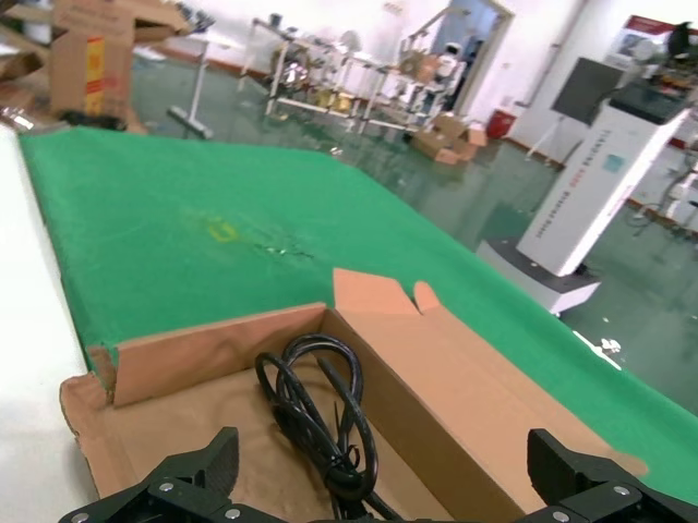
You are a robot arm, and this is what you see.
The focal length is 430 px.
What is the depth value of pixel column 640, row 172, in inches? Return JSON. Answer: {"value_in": 81}
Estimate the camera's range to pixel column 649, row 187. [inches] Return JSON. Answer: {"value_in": 190}
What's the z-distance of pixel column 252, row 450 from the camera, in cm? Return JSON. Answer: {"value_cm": 29}
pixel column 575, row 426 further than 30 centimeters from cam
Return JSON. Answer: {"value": true}
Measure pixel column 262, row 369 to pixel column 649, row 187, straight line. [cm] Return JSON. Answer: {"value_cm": 575}
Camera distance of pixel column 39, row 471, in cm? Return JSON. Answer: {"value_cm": 24}
